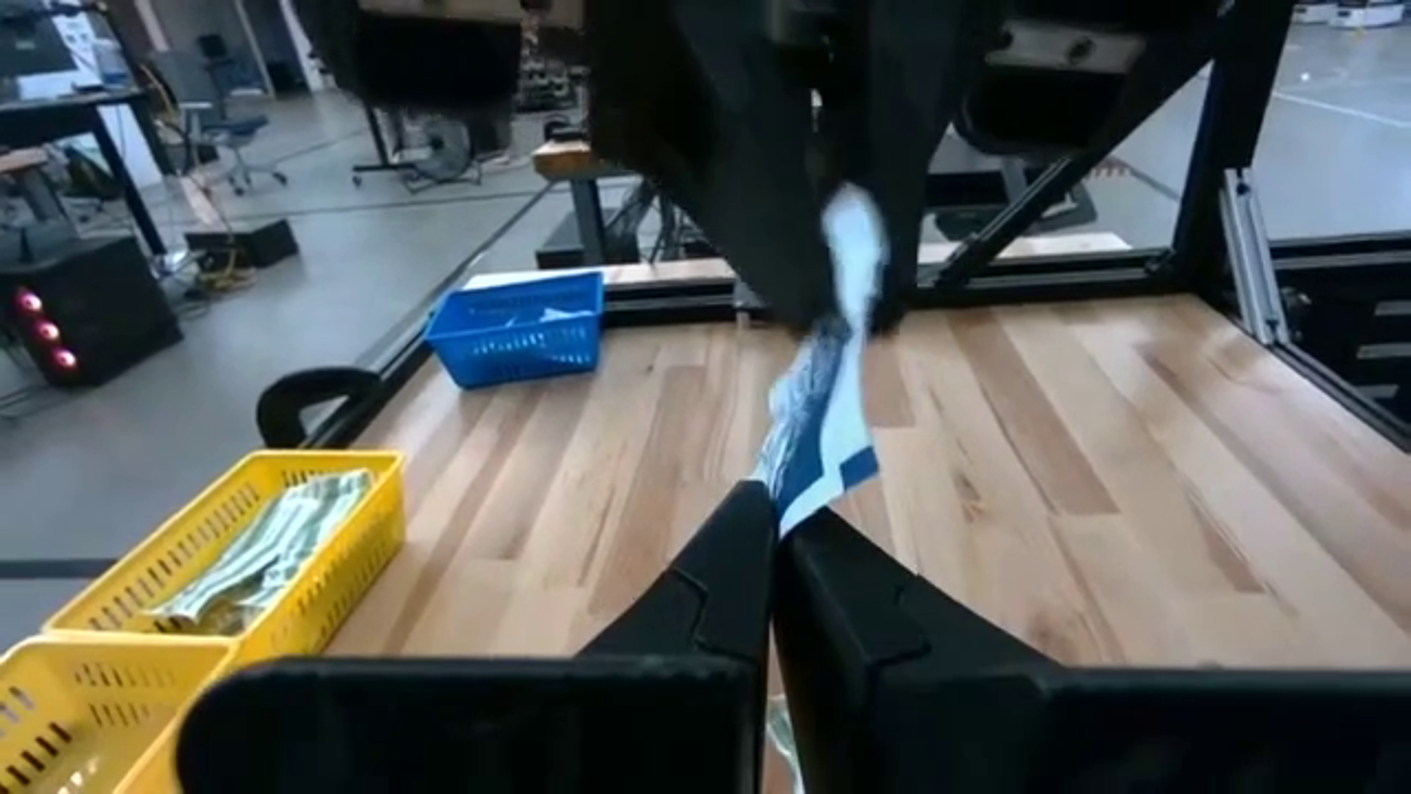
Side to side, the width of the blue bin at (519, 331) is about 5.6 inches.
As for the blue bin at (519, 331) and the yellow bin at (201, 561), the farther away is the blue bin.
